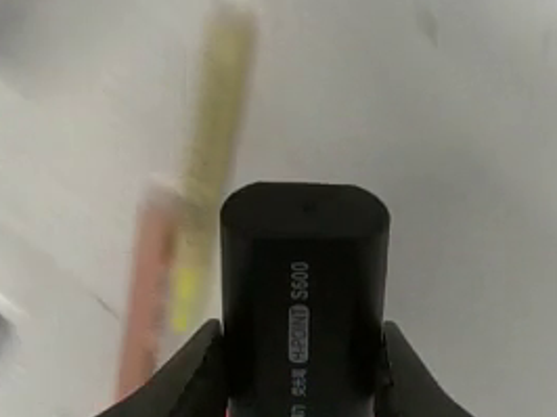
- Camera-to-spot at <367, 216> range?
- 116 millimeters
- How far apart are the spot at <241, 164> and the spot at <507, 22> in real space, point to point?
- 86 millimeters
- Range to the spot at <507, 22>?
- 214 millimeters
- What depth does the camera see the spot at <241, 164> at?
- 248 millimeters
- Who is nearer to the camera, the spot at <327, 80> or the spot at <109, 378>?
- the spot at <327, 80>
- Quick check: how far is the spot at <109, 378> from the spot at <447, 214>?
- 135 millimeters
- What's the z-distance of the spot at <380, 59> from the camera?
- 226 millimeters
